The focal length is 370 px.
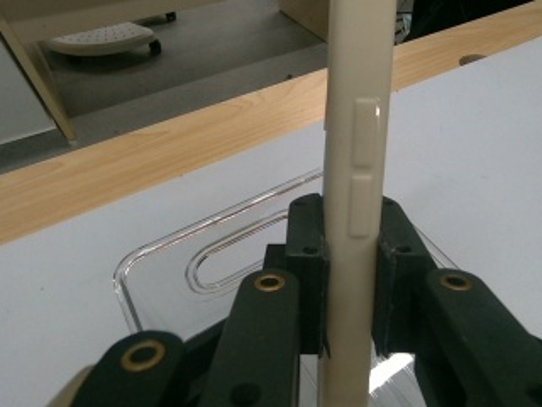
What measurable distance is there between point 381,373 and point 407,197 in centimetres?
11.7

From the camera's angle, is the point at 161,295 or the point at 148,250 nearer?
the point at 161,295

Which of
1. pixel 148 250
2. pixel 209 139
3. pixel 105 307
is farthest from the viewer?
pixel 209 139

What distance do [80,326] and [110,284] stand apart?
2.5 cm

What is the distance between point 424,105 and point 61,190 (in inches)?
11.65

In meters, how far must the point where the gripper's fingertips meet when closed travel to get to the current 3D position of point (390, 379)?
0.094

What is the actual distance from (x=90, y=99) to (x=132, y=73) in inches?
8.31

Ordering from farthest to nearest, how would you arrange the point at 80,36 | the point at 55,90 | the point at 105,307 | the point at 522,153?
the point at 80,36, the point at 55,90, the point at 522,153, the point at 105,307

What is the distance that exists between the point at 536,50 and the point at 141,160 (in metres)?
0.408

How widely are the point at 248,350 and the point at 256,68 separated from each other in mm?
1623

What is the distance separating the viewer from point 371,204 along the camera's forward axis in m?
0.081

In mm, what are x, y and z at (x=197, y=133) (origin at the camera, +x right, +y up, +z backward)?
(-63, 61, -324)

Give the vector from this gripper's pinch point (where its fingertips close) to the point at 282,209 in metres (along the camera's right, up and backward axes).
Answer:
(-0.013, 0.003, -0.125)

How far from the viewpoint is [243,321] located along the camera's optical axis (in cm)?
6.3

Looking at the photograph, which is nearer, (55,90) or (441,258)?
(441,258)

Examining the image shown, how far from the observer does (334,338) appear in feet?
0.287

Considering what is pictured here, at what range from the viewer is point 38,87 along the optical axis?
1138 mm

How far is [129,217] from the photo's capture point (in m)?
0.238

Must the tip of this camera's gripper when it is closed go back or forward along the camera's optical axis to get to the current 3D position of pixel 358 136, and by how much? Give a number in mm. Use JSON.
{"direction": "back", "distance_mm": 34}

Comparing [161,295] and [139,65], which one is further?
[139,65]

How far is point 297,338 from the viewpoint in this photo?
0.201 feet

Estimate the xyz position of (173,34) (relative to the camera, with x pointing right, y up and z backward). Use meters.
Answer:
(-0.462, 0.808, -1.793)

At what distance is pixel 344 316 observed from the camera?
0.282 ft

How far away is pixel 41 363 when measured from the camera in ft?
0.598

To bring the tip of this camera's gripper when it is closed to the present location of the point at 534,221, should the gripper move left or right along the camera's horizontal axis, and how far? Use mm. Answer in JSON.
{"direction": "right", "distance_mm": 147}

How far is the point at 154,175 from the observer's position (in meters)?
0.292

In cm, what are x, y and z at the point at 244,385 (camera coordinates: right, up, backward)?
(-0.3, -2.5, -5.0)
